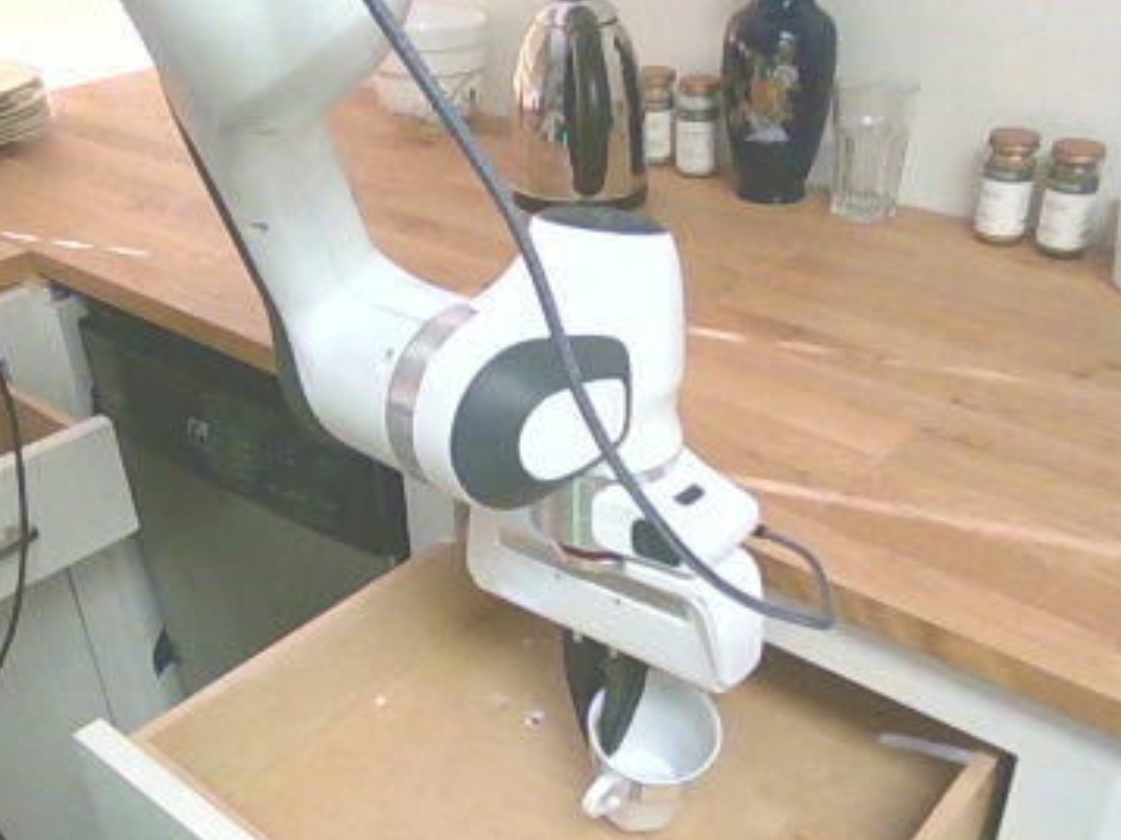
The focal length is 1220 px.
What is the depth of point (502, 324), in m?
0.57
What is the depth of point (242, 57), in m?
0.43
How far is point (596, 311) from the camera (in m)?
0.60
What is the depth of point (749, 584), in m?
0.67
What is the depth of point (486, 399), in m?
0.55
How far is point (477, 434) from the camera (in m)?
0.56
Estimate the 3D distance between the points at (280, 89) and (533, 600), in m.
0.39
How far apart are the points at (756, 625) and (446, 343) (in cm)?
24.0
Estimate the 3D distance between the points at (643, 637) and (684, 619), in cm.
3.6
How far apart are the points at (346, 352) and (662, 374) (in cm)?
16.3
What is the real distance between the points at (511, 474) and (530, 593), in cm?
19.9
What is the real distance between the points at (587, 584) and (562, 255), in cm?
21.0
